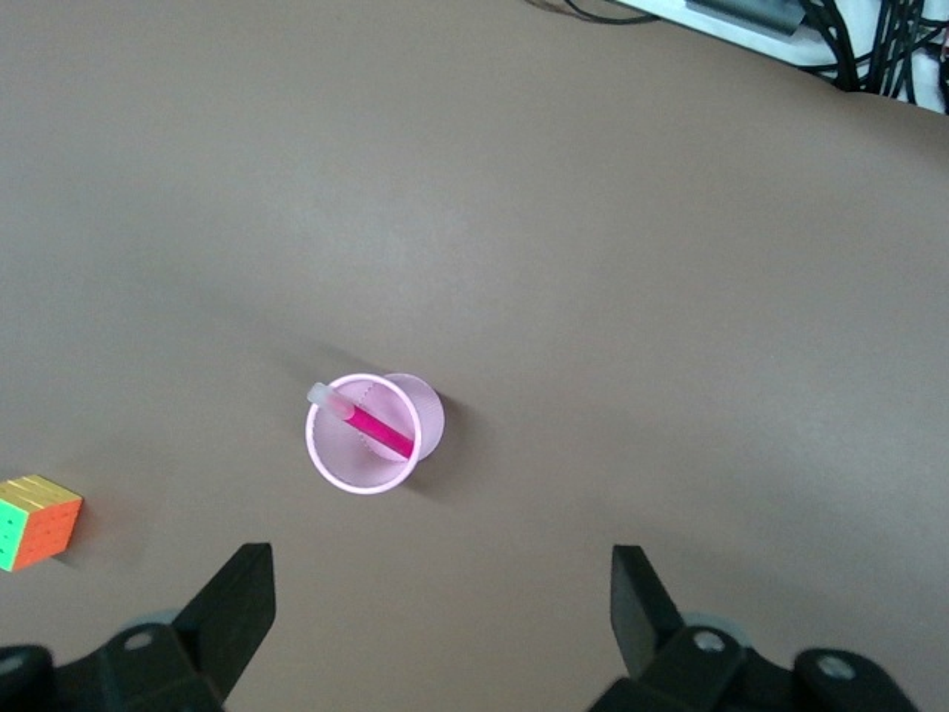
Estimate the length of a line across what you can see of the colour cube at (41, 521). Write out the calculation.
Actual size ≈ 8.1 cm
Endpoints: (41, 476), (41, 559)
Apparent size = 559 − 476 = 83 px
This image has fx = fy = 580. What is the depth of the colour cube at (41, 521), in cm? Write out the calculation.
Depth = focal length × actual size ÷ apparent size = 580 × 8.1 ÷ 83 = 56.6 cm
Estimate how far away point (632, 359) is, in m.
0.489
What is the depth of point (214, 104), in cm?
54.2
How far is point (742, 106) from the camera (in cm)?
47.1
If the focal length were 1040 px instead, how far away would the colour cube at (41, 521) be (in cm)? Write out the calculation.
Depth = focal length × actual size ÷ apparent size = 1040 × 8.1 ÷ 83 = 101.5 cm
